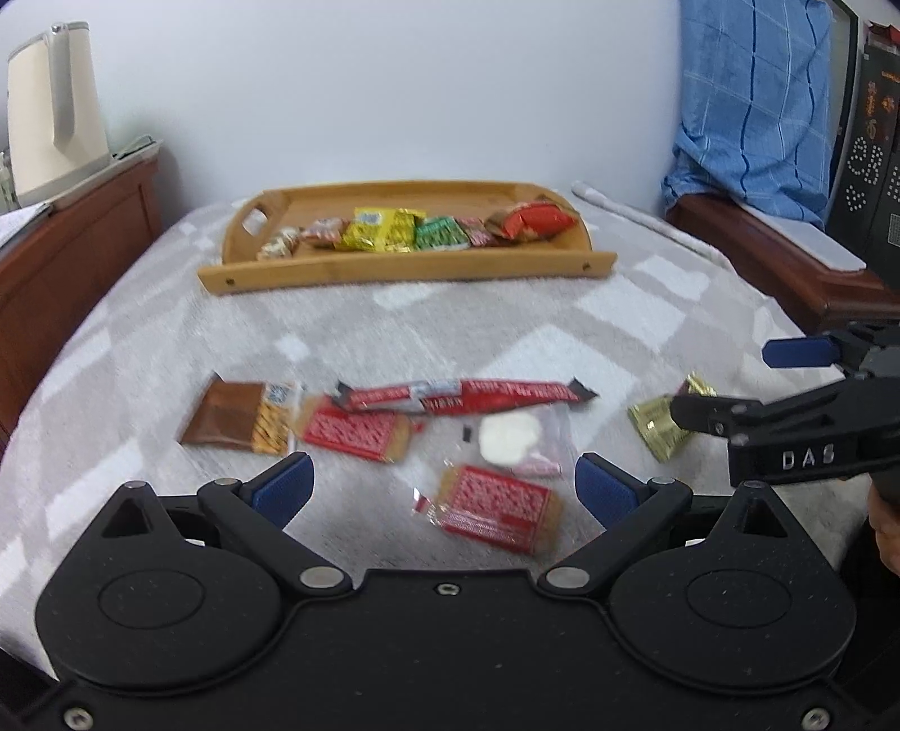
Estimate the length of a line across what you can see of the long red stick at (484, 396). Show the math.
Physical size ≈ 15.8 cm
Edge pixels: (332, 401), (595, 393)
Apparent size = √((595 − 332)² + (401 − 393)²) = 263 px
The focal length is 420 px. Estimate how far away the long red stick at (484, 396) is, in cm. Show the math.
Distance from the camera = focal length × physical size / apparent size = 420 × 15.8 / 263 = 25.2 cm
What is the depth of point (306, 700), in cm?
3.5
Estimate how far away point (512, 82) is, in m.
0.60
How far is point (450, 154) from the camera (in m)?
0.67
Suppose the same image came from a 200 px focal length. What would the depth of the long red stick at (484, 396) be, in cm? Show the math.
Distance from the camera = focal length × physical size / apparent size = 200 × 15.8 / 263 = 12.0 cm
